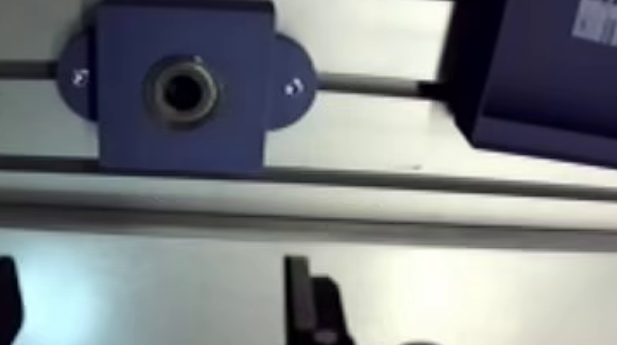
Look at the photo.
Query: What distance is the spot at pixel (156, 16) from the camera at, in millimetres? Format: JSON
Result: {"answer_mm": 262}
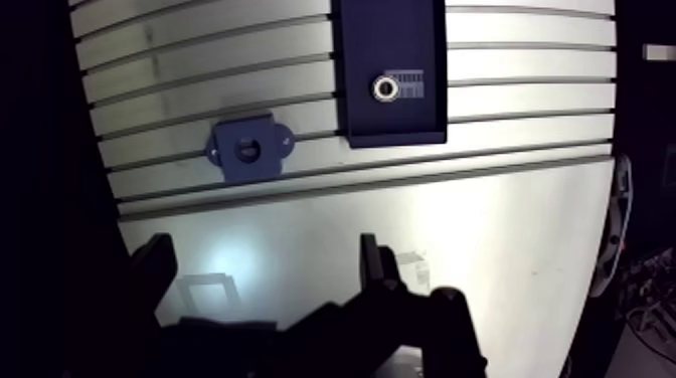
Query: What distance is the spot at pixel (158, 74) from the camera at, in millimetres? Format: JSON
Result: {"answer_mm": 452}
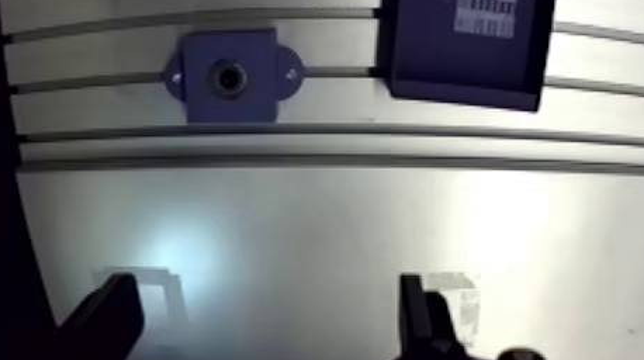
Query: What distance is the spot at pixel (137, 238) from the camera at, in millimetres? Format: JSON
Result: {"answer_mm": 494}
